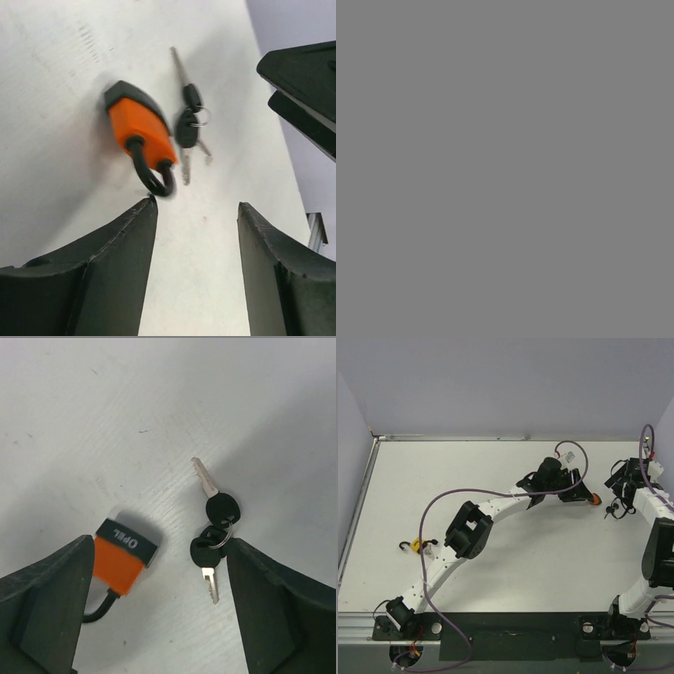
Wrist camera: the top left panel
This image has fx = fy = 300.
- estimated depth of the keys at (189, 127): 24.2 cm
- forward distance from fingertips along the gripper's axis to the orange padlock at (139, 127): 3.8 cm
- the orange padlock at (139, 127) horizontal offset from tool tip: 3.1 cm to the left
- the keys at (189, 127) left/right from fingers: 1.0 cm to the left
